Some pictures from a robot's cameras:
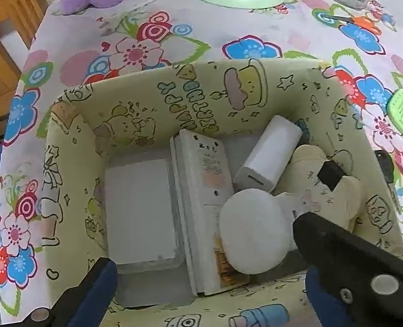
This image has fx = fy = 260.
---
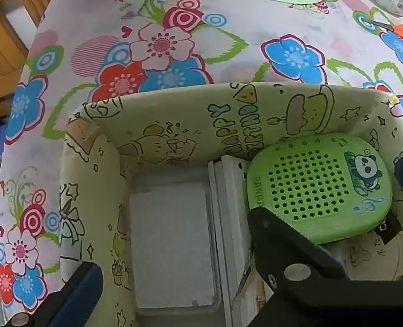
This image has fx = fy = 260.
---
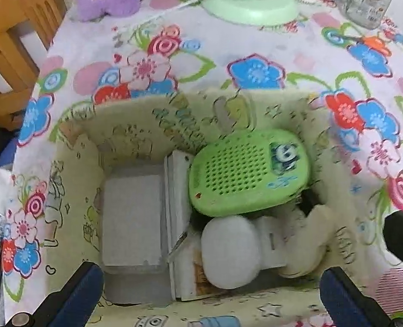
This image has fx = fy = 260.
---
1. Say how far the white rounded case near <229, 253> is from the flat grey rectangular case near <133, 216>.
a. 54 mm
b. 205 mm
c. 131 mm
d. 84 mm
d. 84 mm
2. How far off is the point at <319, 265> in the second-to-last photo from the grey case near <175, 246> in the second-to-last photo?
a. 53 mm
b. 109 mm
b. 109 mm
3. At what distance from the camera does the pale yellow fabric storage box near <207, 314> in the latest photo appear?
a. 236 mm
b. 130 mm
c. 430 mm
b. 130 mm
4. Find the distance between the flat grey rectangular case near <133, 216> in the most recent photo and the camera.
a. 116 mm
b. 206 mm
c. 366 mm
b. 206 mm
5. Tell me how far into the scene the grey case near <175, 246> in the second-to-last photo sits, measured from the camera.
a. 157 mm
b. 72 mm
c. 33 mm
a. 157 mm
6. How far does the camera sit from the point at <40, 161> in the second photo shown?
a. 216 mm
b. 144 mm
a. 216 mm
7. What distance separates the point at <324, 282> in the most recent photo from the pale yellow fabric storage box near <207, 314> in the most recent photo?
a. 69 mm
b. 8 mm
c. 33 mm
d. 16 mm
a. 69 mm
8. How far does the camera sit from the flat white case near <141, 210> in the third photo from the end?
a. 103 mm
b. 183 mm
b. 183 mm
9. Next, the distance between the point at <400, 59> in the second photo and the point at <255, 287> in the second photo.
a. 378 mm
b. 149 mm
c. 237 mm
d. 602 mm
a. 378 mm
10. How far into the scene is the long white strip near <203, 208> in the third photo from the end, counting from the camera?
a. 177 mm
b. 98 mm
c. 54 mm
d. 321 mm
a. 177 mm
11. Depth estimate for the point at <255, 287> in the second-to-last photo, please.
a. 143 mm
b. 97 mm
a. 143 mm
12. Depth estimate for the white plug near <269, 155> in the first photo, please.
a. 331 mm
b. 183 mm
b. 183 mm
